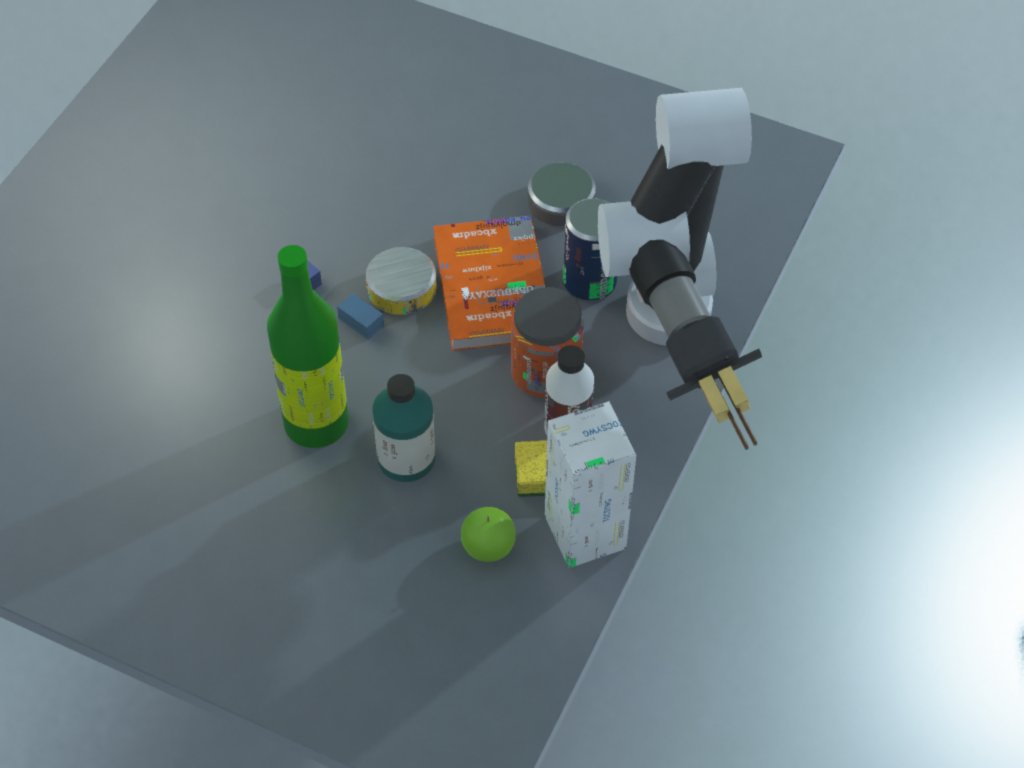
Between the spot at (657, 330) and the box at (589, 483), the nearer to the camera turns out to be the box at (589, 483).
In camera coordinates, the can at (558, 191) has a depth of 2.29 m.
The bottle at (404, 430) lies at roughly 2.00 m from the camera.
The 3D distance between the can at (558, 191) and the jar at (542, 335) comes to 0.30 m.
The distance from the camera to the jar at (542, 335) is 2.06 m.
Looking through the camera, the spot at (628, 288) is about 2.24 m away.
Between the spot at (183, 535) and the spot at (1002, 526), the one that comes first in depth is the spot at (183, 535).
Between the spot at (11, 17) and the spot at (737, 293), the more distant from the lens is the spot at (11, 17).
